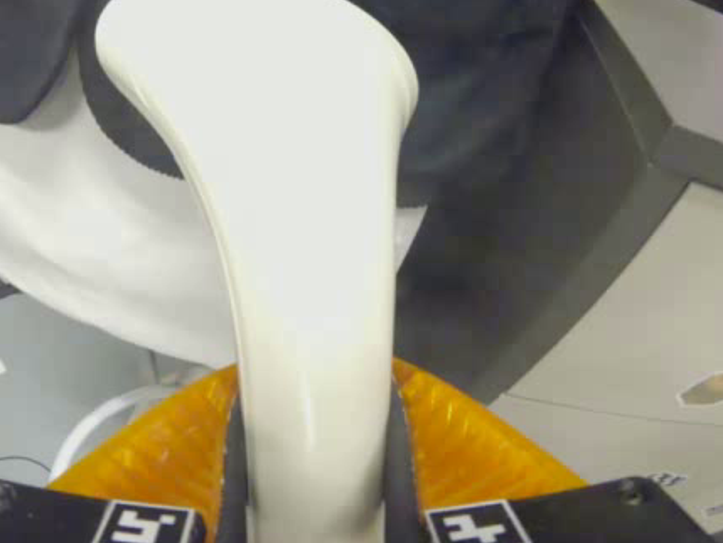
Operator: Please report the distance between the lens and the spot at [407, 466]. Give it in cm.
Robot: 10.2 centimeters or so.
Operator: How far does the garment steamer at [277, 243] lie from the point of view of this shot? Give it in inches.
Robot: That's 4.7 inches.
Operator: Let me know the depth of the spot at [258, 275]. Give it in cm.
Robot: That's 12.0 centimeters.
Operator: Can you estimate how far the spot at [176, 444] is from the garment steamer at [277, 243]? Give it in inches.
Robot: Straight line: 2.2 inches.
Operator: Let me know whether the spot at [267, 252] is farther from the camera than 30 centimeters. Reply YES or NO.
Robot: NO
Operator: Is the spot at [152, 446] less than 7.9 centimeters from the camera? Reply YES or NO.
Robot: NO
